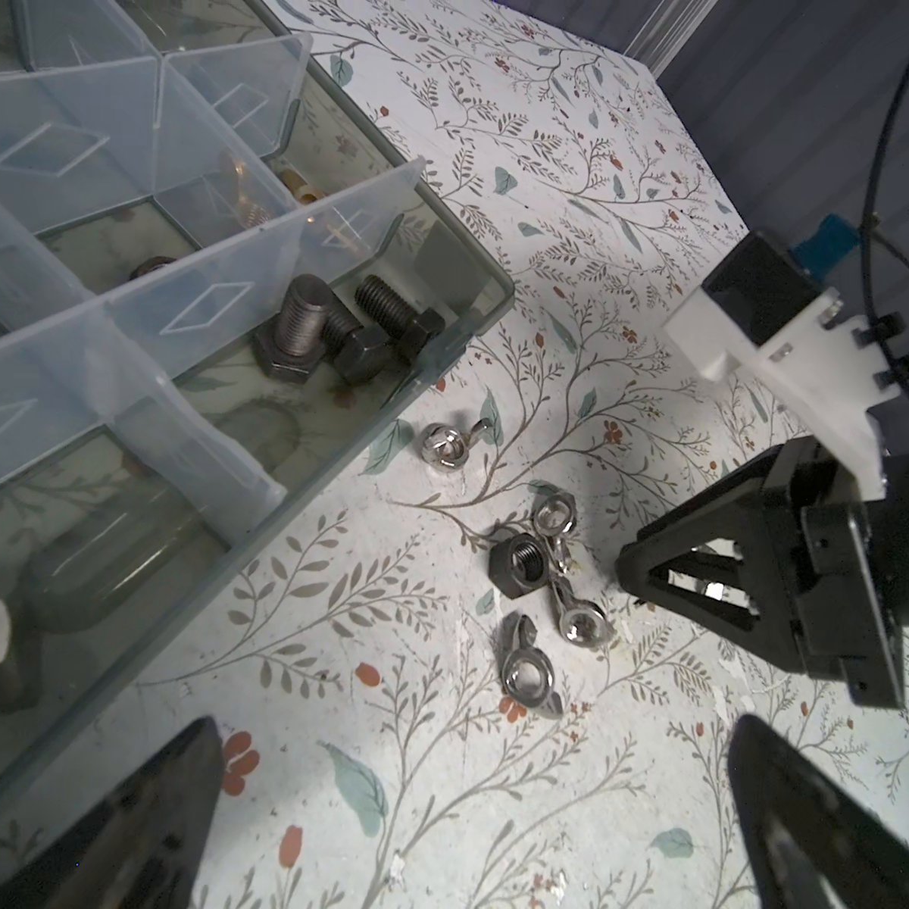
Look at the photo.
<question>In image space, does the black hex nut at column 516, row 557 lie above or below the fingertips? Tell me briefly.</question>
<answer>The black hex nut at column 516, row 557 appears above the fingertips in the image.</answer>
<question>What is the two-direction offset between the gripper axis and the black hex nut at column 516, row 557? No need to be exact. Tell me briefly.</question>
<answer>Move the gripper 0.02 meters right and 0.05 meters down.</answer>
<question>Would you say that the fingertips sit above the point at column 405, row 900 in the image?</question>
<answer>Yes.</answer>
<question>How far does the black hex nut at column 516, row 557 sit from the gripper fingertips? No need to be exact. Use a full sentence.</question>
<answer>From the end effector fingertips to the black hex nut at column 516, row 557 it is 0.14 meters.</answer>
